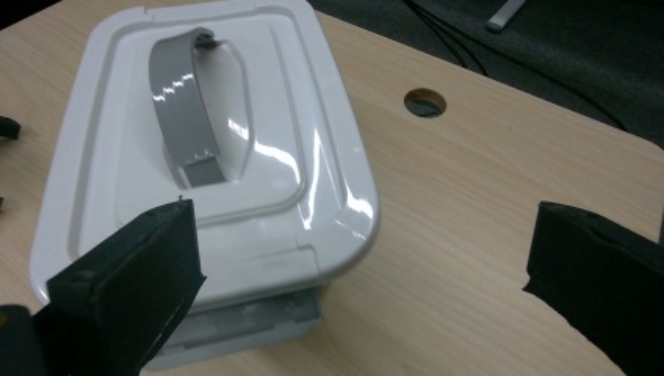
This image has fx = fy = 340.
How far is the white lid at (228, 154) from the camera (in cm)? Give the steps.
Real size ~ 17.6 cm
Endpoints: (55, 154), (364, 154)
Size in the image = 364 - 55 = 309 px
Depth = focal length * real size / size in the image = 340 * 17.6 / 309 = 19.4 cm
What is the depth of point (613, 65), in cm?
143.0
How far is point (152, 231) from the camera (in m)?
0.07
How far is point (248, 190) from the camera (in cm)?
18.8
